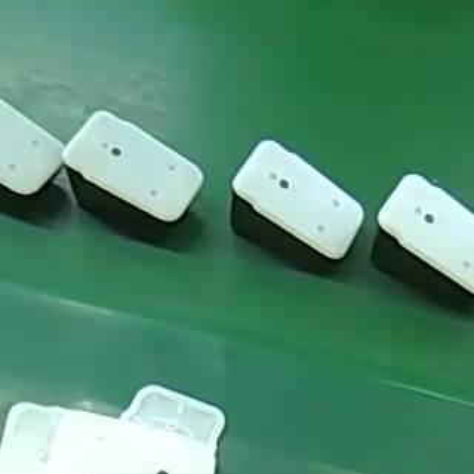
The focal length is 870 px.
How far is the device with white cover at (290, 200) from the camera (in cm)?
47.2
